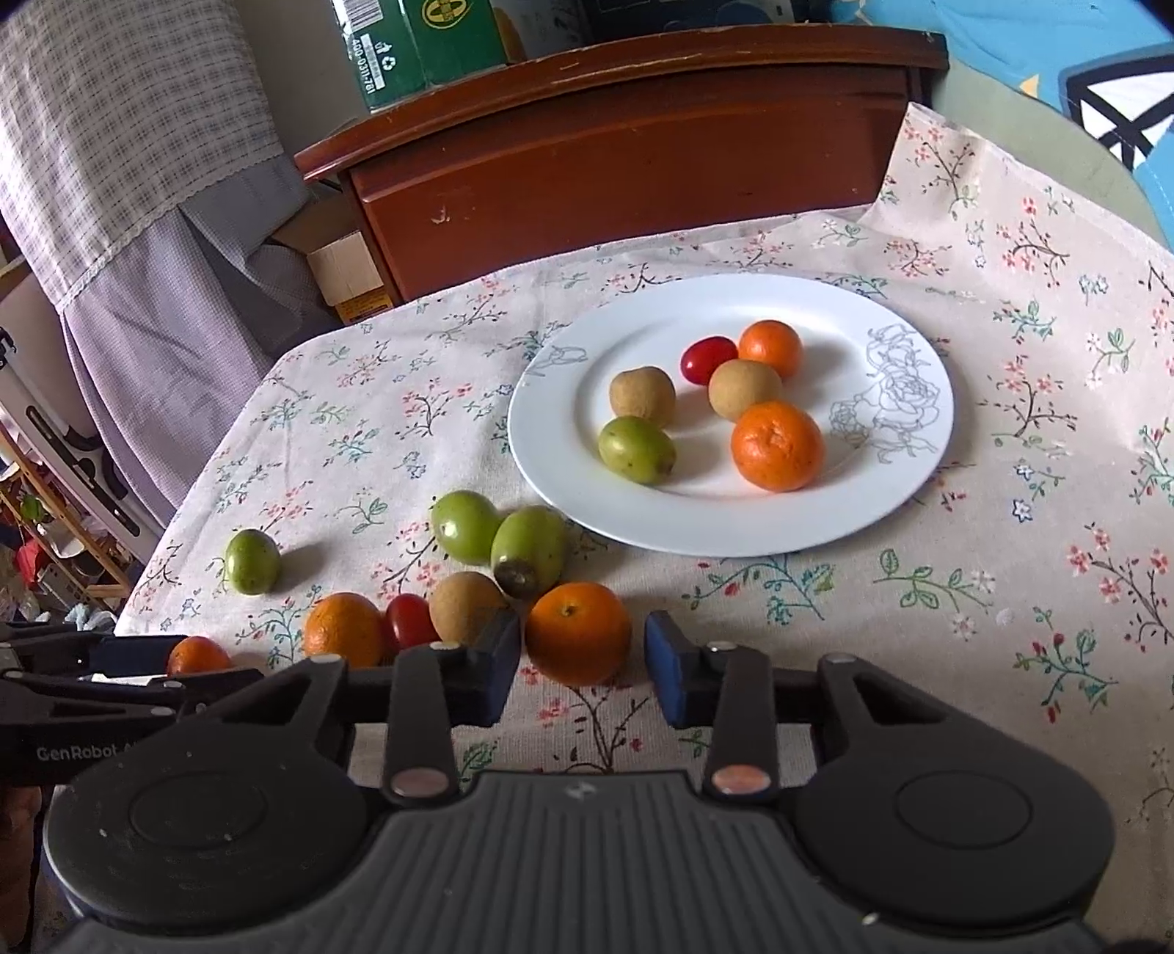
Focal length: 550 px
**Question:** Along the viewing direction, how far away is the green fruit @ (527,555) in metres? A rough figure will do.
**Answer:** 0.18 m.

**Question:** Tell me the distance from the camera to the red fruit @ (698,362). Use metres. A rough figure will do.
**Answer:** 0.24 m.

**Question:** Quick check: how far is the red fruit @ (698,362) from the brown-green fruit @ (642,392) in metres? A rough figure will do.
**Answer:** 0.04 m.

**Question:** Quick check: the green fruit @ (527,555) wider than 0.01 m? True or false?
**Answer:** True.

